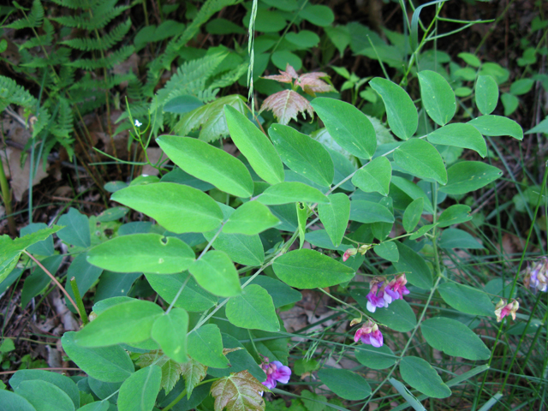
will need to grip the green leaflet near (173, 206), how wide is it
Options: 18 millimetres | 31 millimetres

18 millimetres

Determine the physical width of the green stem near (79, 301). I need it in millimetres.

3 millimetres

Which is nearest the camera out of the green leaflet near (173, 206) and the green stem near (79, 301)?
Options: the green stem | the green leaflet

the green leaflet

